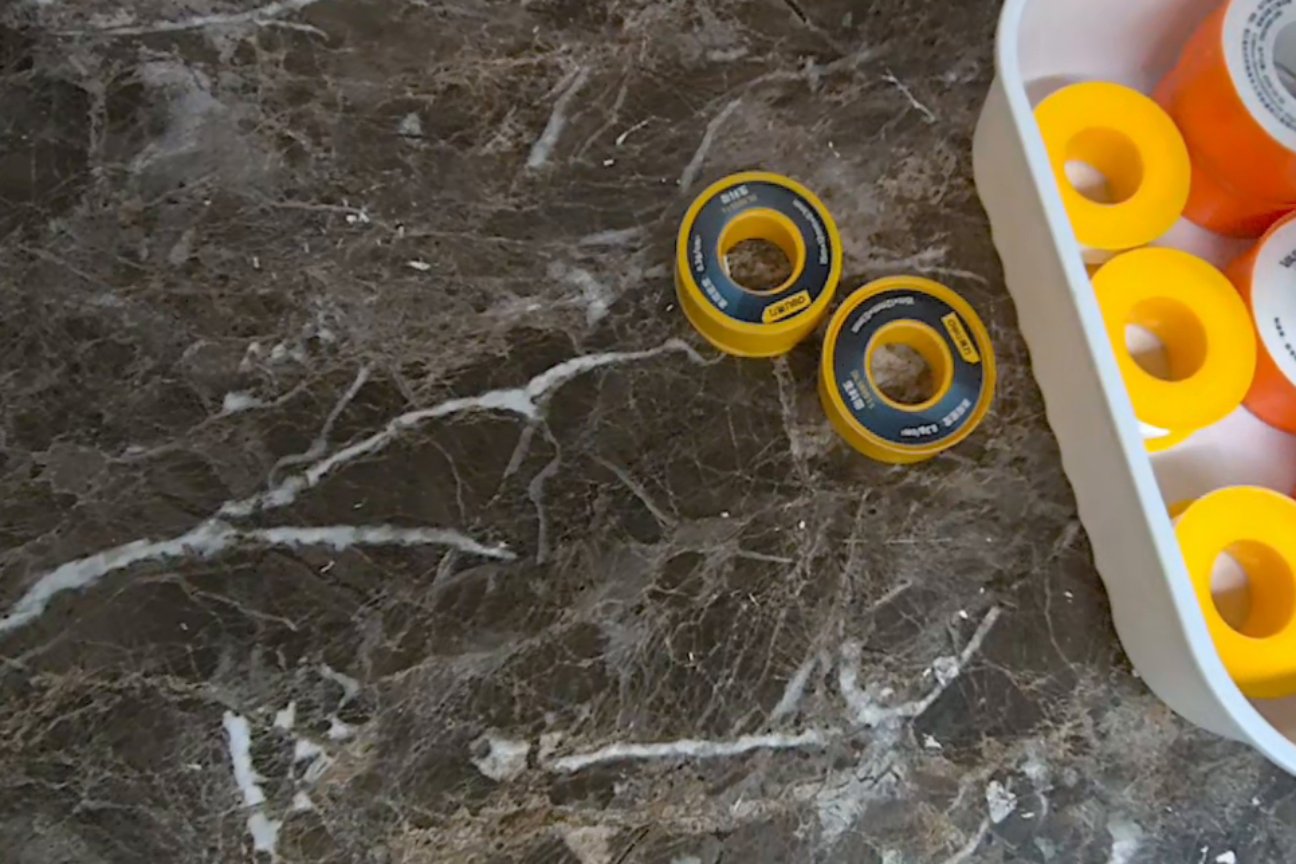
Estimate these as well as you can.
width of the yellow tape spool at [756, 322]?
I'd estimate 5.4 centimeters.
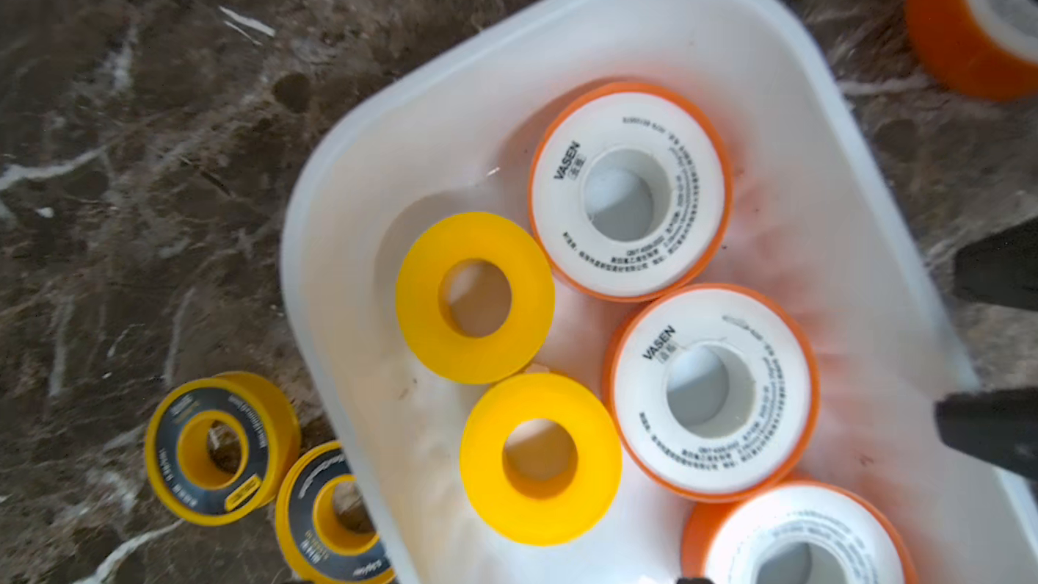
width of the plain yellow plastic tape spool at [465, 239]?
I'd estimate 5.7 centimeters.
